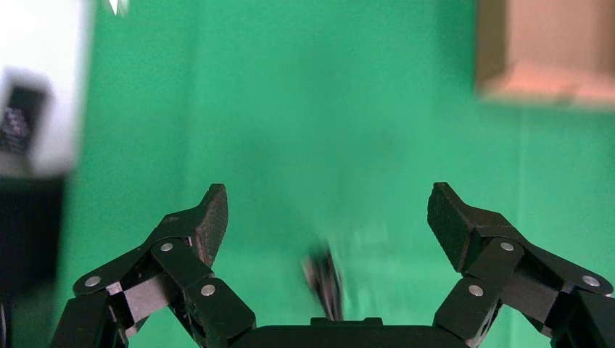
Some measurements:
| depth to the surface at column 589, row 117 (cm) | 36.0 |
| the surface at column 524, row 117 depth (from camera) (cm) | 34.8 |
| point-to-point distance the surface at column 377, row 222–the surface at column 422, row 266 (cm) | 6.6 |
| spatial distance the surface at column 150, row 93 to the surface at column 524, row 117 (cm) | 39.0 |
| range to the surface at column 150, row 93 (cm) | 29.0 |
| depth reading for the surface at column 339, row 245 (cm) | 31.1 |
